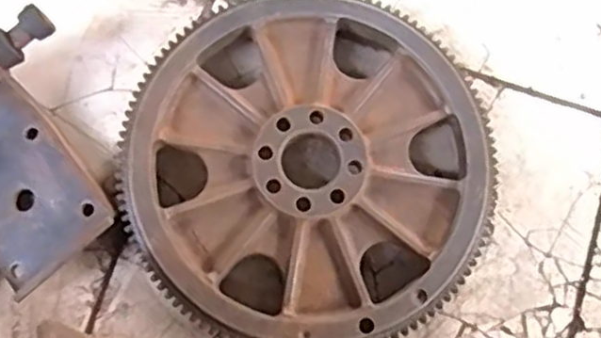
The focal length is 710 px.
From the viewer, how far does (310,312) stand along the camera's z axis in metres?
0.596

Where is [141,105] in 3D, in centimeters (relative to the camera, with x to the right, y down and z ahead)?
(-13.7, -5.4, 61.0)

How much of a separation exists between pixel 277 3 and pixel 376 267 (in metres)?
0.254

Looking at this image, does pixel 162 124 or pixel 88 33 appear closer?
pixel 162 124

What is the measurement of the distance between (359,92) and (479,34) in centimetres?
14.7

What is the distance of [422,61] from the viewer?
635 mm

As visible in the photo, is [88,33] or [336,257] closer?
[336,257]

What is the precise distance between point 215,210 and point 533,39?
0.350 metres

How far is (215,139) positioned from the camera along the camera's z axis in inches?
24.46

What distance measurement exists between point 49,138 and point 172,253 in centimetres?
16.1

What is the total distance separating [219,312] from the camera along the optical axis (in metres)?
0.577

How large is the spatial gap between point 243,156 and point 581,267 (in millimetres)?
321

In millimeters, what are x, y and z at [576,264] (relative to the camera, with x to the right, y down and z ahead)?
(250, 86, 648)

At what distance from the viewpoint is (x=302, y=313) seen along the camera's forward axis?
587 millimetres

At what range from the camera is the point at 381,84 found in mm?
633

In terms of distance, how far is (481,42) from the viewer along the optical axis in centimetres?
68.8

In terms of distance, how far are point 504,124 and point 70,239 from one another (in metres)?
0.404

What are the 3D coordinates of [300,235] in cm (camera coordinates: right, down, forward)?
(0.0, 5.7, 60.0)

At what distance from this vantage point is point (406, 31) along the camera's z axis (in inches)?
25.00

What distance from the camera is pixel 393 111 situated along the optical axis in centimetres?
63.4
